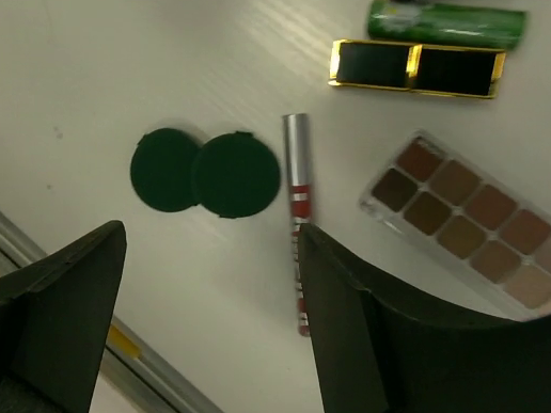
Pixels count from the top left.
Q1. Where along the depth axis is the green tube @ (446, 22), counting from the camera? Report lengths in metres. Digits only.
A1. 0.191

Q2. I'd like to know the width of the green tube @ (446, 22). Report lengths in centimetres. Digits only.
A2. 1.9

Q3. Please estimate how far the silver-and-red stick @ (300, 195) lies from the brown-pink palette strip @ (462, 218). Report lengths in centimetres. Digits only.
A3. 8.4

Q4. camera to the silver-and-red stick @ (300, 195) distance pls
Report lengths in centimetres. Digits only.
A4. 23.6

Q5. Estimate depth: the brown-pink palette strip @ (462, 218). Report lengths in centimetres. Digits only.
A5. 21.6

